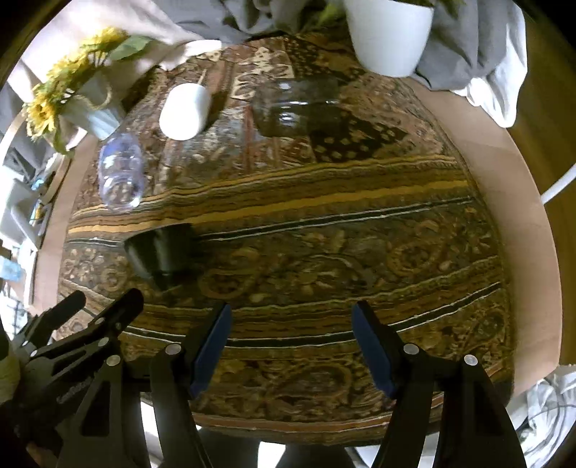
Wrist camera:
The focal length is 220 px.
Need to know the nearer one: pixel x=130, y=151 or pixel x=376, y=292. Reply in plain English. Weighing pixel x=130, y=151 against pixel x=376, y=292 for camera distance, the nearer is pixel x=376, y=292.
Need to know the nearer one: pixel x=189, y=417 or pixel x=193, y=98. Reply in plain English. Weighing pixel x=189, y=417 against pixel x=193, y=98 for camera distance, the nearer is pixel x=189, y=417.
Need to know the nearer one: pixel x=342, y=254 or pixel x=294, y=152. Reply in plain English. Weighing pixel x=342, y=254 against pixel x=294, y=152 for camera distance, the nearer is pixel x=342, y=254.
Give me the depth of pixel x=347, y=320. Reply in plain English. Pixel x=347, y=320 sits 166 millimetres from the camera.
